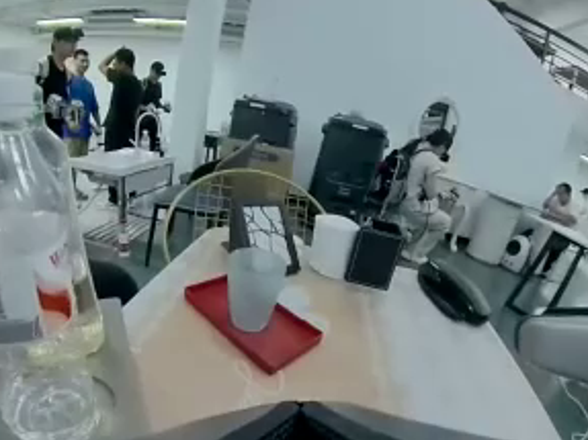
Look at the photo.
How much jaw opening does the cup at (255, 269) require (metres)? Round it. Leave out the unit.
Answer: 0.07
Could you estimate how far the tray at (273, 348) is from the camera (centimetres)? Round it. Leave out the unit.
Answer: 39
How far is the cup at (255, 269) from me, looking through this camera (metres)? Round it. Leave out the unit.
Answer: 0.41
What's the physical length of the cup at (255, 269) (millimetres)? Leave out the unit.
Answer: 112
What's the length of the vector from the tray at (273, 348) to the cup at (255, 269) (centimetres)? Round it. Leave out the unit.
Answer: 11
